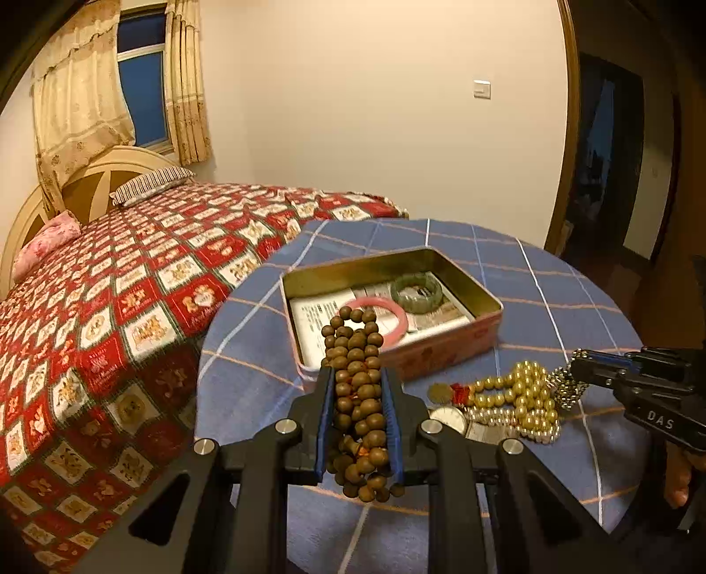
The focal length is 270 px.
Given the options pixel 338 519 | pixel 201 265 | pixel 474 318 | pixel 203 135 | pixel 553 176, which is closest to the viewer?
pixel 338 519

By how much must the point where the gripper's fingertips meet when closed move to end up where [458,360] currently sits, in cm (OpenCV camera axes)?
(9.7, 1.9, 11.1)

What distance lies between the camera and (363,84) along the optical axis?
1210mm

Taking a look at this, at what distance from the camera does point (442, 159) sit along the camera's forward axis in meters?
1.234

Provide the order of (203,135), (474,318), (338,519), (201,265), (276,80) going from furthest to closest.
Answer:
1. (203,135)
2. (276,80)
3. (201,265)
4. (474,318)
5. (338,519)

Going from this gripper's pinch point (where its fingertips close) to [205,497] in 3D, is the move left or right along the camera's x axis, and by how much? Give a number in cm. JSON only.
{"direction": "left", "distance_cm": 3.7}

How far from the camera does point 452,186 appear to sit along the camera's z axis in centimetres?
129.1

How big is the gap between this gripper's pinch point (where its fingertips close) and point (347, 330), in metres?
0.022

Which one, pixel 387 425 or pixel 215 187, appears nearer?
pixel 387 425

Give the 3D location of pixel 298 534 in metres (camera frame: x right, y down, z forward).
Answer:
(-0.035, 0.140, 0.118)

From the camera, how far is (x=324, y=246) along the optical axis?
1.378ft

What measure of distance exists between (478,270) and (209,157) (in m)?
2.324

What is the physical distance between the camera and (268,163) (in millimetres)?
1999

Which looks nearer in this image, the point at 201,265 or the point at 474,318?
the point at 474,318

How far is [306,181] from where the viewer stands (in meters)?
1.870

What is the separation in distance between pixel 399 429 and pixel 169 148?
2.371m

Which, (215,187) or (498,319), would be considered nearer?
(498,319)

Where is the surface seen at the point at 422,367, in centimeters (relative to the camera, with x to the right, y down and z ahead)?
(5.8, 5.4, 22.6)

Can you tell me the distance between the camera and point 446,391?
0.216 metres

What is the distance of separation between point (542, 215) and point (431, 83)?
0.881 metres

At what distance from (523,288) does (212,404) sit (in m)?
0.400

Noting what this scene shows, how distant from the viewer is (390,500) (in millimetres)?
139

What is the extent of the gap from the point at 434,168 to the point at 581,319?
4.182ft

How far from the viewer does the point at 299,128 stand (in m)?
1.636

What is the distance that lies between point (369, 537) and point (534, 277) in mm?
404

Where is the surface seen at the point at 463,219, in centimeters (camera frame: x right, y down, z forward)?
(59.1, -46.6, 135.2)

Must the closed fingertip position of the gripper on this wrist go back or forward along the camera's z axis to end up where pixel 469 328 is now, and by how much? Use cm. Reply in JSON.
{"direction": "forward", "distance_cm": 9.1}
